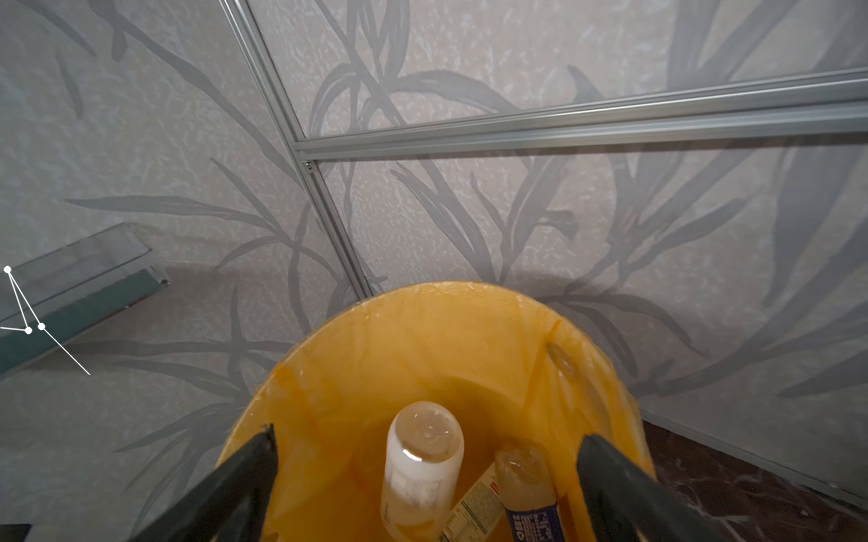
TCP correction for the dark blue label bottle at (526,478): right: 11.3 cm, then down: 24.1 cm
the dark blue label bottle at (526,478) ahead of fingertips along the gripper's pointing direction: 13.5 cm
